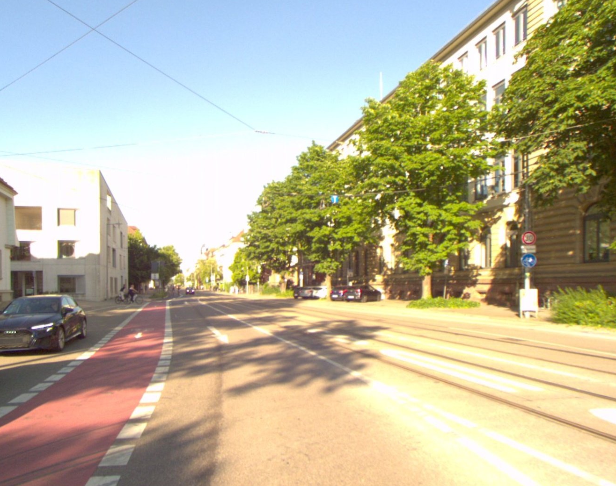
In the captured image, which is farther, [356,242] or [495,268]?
[356,242]

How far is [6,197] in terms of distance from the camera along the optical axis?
26.2m

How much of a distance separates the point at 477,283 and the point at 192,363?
86.2ft

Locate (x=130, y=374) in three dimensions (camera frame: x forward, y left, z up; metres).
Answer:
(7.73, 3.51, -2.56)

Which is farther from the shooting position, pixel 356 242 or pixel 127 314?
pixel 356 242

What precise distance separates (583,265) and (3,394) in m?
25.8

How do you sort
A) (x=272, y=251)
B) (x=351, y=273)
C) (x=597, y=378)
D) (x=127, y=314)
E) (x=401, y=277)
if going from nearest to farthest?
(x=597, y=378), (x=127, y=314), (x=401, y=277), (x=351, y=273), (x=272, y=251)

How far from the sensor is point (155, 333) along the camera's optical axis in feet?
46.4

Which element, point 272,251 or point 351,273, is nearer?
point 351,273

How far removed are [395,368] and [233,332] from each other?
7393mm

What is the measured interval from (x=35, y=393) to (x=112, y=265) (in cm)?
4698

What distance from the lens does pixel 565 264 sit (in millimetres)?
25092

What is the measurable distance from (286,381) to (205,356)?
3180mm

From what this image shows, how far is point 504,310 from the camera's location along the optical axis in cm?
2527

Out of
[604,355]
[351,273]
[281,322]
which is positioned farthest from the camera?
[351,273]

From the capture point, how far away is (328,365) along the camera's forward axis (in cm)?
857

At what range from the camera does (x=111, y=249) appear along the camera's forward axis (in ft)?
162

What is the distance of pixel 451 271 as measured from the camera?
34139mm

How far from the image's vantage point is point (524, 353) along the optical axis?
412 inches

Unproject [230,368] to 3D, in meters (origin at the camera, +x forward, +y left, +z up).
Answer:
(8.22, 1.60, -2.53)

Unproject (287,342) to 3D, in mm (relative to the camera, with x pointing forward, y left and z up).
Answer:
(12019, 675, -2864)

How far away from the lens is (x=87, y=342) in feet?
39.1

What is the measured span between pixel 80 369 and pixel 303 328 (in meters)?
8.94
